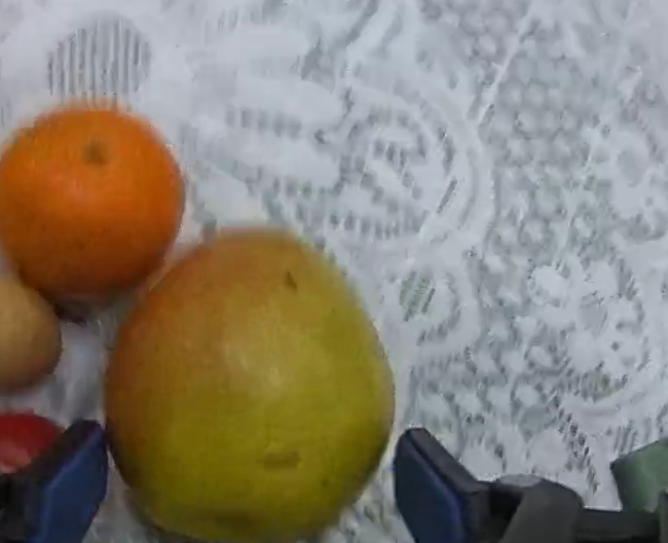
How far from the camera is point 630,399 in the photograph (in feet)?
0.836

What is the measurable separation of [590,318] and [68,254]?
0.178 metres

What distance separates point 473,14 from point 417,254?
115mm

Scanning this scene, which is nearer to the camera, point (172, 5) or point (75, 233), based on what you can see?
point (75, 233)

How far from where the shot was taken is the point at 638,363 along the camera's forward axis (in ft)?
0.862

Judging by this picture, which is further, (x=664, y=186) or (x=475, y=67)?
(x=664, y=186)

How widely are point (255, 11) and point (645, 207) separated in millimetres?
171

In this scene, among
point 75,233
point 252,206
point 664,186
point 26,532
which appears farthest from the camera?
point 664,186

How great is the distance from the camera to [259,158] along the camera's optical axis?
0.224 metres

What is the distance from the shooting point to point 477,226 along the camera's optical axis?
0.824 ft

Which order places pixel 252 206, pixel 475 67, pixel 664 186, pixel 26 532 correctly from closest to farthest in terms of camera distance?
pixel 26 532
pixel 252 206
pixel 475 67
pixel 664 186

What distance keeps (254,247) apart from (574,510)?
0.076m

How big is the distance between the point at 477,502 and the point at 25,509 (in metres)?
0.062

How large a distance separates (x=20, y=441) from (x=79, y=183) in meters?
0.056

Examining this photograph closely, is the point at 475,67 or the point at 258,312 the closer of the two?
the point at 258,312

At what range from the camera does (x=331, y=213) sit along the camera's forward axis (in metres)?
0.228

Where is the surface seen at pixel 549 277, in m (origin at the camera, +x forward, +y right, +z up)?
(0.257, 0.074, -0.002)

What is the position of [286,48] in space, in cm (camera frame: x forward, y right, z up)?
(24.4, -1.5, 7.2)

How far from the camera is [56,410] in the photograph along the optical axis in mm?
175

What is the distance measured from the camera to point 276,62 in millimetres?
240

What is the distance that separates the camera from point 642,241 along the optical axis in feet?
0.941

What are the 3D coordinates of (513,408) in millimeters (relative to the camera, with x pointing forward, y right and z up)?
(231, 56, -42)

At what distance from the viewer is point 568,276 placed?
0.856ft
